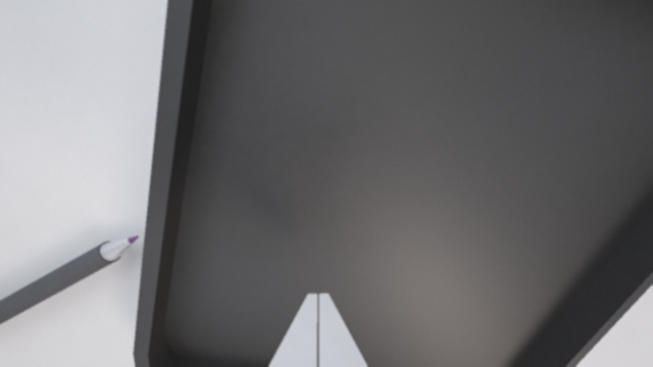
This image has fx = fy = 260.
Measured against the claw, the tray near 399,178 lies right.
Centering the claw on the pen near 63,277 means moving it 11.0 centimetres to the left and 0.6 centimetres up.
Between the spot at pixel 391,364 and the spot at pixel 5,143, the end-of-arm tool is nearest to the spot at pixel 391,364.
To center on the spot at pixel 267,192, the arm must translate left.
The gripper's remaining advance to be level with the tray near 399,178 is 2.2 centimetres.
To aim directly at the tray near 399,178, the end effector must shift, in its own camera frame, up.
